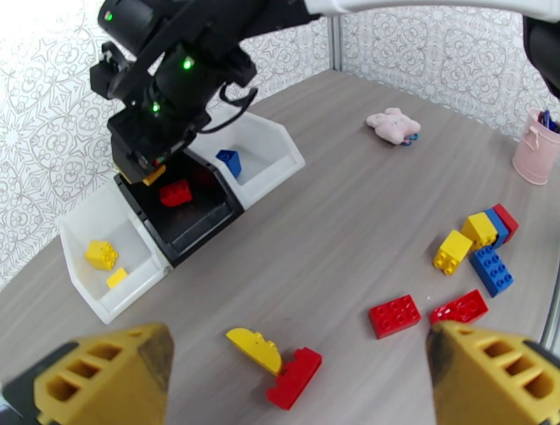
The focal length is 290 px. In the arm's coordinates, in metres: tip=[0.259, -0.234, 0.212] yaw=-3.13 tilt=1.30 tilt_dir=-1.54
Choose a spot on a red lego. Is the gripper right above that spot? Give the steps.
Red lego: pixel (293, 377)
Where the gripper would land: (313, 405)
Offset right in the image ≈ -0.016 m
Offset up in the image ≈ 0.025 m
Image right, in the arm's axes = (cos(yaw), sin(yaw)) = (cos(-3.13), sin(-3.13)) = (-1.000, -0.012)
Image up, in the arm's axes = (-sin(yaw), cos(yaw)) = (0.012, -1.000)
Move = offset right * image right + offset up * image up = -0.016 * (-1.000, -0.012) + 0.025 * (0.012, -1.000) = (0.016, -0.025) m
New position = tip + move = (0.259, -0.234) + (0.016, -0.025) = (0.275, -0.259) m
Distance to move = sqrt(0.016^2 + (-0.025)^2) = 0.030 m
Lined up (within 0.02 m)? 0.030 >= 0.02, so no
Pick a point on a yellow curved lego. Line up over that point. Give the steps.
Yellow curved lego: pixel (255, 349)
Where the gripper would land: (313, 405)
Offset right in the image ≈ -0.051 m
Offset up in the image ≈ 0.055 m
Image right, in the arm's axes = (cos(yaw), sin(yaw)) = (cos(-3.13), sin(-3.13)) = (-1.000, -0.012)
Image up, in the arm's axes = (-sin(yaw), cos(yaw)) = (0.012, -1.000)
Move = offset right * image right + offset up * image up = -0.051 * (-1.000, -0.012) + 0.055 * (0.012, -1.000) = (0.052, -0.054) m
New position = tip + move = (0.259, -0.234) + (0.052, -0.054) = (0.311, -0.288) m
Distance to move = sqrt(0.052^2 + (-0.054)^2) = 0.075 m
Lined up already (within 0.02 m)? 0.075 >= 0.02, so no
